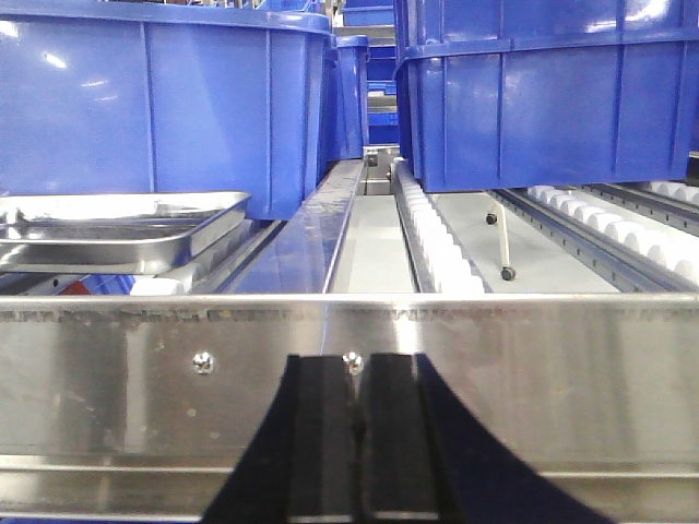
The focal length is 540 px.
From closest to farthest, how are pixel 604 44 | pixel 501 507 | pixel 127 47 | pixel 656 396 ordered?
pixel 501 507
pixel 656 396
pixel 127 47
pixel 604 44

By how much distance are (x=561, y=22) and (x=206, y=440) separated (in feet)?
1.919

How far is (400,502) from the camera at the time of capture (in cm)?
7.5

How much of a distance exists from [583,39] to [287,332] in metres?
0.547

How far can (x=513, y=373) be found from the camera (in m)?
0.209

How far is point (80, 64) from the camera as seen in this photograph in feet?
1.451

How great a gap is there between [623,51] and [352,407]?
63.8cm

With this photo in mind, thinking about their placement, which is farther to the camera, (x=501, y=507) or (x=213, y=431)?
(x=213, y=431)

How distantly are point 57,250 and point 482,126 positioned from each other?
19.31 inches

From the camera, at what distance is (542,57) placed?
617 mm

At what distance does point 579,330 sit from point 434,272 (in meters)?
0.156

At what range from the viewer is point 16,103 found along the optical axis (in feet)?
1.472

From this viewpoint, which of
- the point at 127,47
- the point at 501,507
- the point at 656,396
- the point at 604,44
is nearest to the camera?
the point at 501,507

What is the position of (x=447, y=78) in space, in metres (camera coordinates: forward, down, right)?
(0.644, -0.196, 0.115)

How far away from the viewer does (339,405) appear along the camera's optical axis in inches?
3.84

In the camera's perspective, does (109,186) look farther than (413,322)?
Yes

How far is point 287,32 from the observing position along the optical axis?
44.9 centimetres

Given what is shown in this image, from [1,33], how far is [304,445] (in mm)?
461

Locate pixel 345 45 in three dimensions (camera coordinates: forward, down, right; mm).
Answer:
(891, -325, -7)

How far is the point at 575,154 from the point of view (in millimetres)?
649

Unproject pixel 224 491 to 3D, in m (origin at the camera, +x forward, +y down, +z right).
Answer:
(0.075, 0.034, -0.017)

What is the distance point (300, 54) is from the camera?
45.9 centimetres

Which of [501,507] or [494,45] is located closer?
[501,507]
